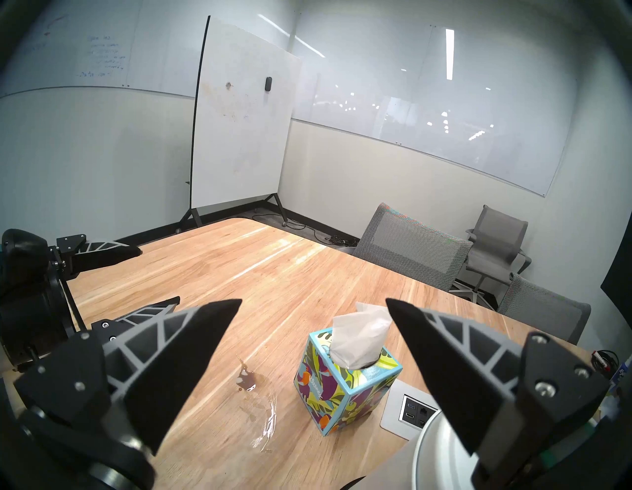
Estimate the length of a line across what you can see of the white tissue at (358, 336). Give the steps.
Real span: about 7.5 cm
Edges: (331, 333), (385, 340)
Span in pixels = sqrt((385 - 331)^2 + (340 - 333)^2) = 54 px
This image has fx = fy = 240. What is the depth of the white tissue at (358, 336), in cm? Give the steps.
Distance from the camera = focal length * real span / span in pixels = 240 * 7.5 / 54 = 33.3 cm
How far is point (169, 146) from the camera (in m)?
1.834
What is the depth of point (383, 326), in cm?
30.0
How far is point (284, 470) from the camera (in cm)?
28.4
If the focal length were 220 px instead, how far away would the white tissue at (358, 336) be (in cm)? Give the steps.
Distance from the camera = focal length * real span / span in pixels = 220 * 7.5 / 54 = 30.6 cm
